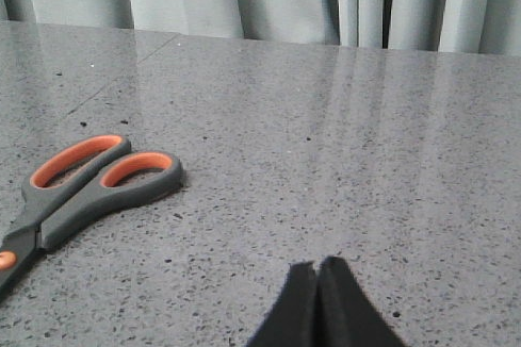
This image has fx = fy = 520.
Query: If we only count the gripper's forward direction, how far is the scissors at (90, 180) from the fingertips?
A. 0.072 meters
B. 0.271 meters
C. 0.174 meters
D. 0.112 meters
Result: C
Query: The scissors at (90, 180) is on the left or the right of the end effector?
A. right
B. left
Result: B
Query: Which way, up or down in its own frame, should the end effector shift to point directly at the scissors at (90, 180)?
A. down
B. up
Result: A
